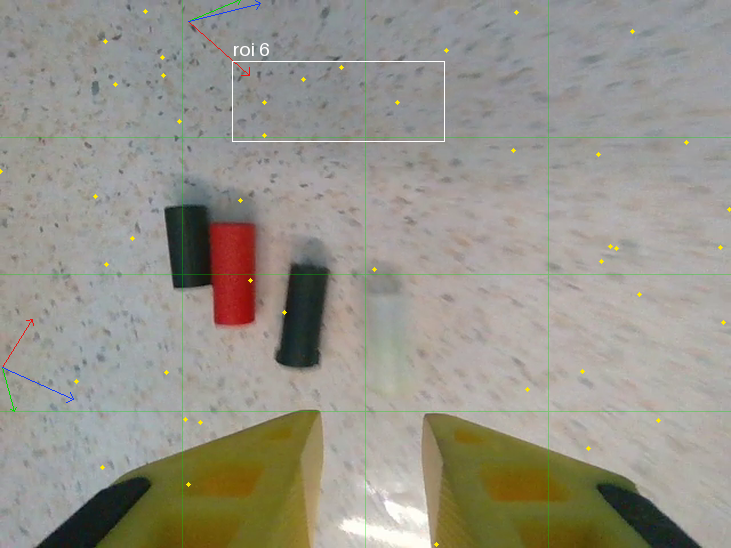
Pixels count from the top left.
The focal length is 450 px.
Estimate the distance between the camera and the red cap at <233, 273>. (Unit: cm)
16.1

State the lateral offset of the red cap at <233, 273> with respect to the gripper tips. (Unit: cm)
left 5.0

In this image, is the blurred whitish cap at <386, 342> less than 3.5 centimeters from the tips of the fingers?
no

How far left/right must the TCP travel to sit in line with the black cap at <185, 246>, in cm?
left 6.9

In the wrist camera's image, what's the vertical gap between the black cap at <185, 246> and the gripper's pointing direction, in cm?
up 0.7

